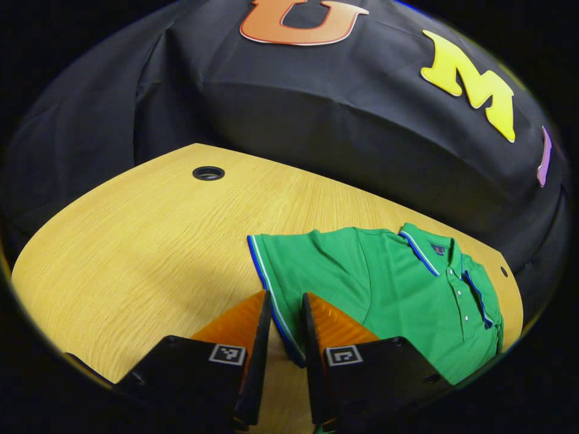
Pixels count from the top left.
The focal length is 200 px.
> the wooden table seen at 148,253 further from lens than the spot at pixel 242,339
Yes
> how far the green polo shirt seen at 400,290 from the spot at pixel 242,339
Report lengths in centimeters.
16.8 centimeters
> Distance of the spot at pixel 438,177 from the lens in centimeters?
31.6 centimeters
> Find the depth of the spot at pixel 239,160. Report lengths in centimeters.
33.9 centimeters
